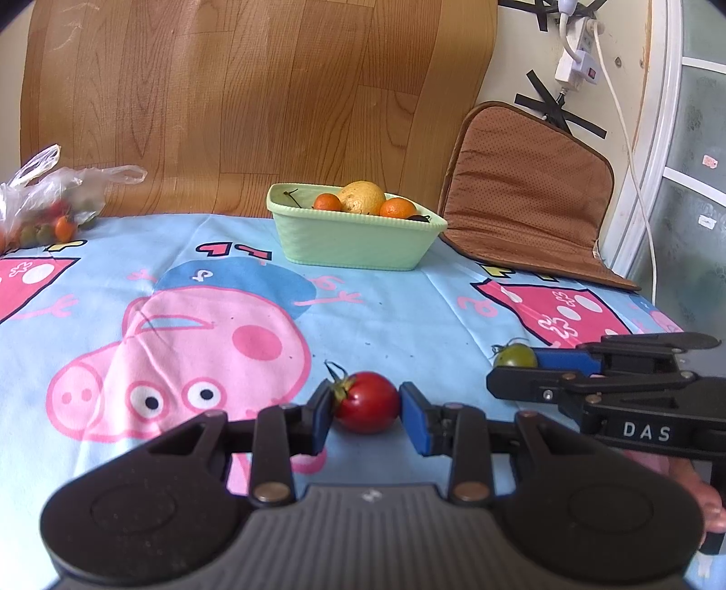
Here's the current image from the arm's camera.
In this image, the depth of the surface at (292, 371) is roughly 0.181 meters.
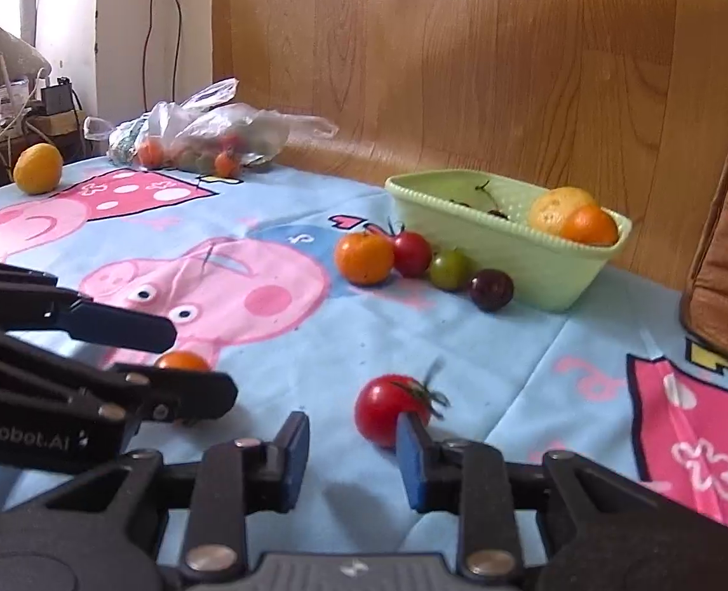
In this image, the depth of the surface at (194, 415) is roughly 0.163 meters.
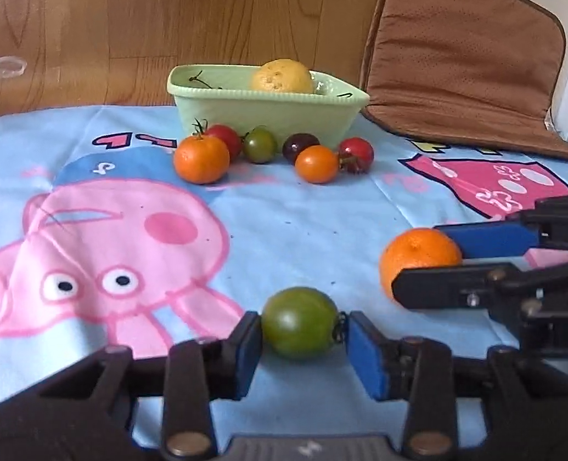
In this image, the depth of the surface at (204, 390) is roughly 0.078 meters.
